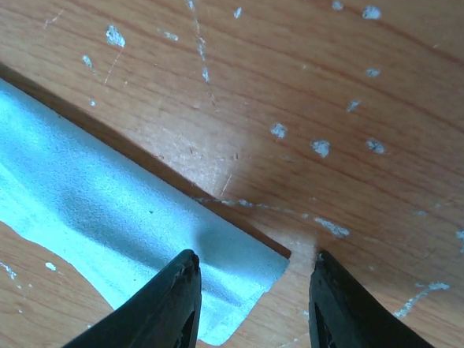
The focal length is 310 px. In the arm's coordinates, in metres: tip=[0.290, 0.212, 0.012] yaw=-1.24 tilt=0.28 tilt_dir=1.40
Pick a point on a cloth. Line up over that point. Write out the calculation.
Cloth: at (76, 198)
Going straight down, the gripper lands at: (257, 260)
Error right in the image ~ -0.061 m
Error up in the image ~ 0.017 m
Image right, in the arm's axes = (cos(yaw), sin(yaw)) = (cos(-1.24), sin(-1.24)) = (0.325, -0.946)
Image up, in the arm's axes = (-sin(yaw), cos(yaw)) = (0.946, 0.325)
Move = error right * image right + error up * image up = -0.061 * (0.325, -0.946) + 0.017 * (0.946, 0.325) = (-0.004, 0.063) m
Goal = tip + move = (0.290, 0.212) + (-0.004, 0.063) = (0.286, 0.275) m
Length of the move = sqrt((-0.004)**2 + 0.063**2) = 0.063 m
Lined up before the move (within 0.02 m)? 0.063 >= 0.02, so no
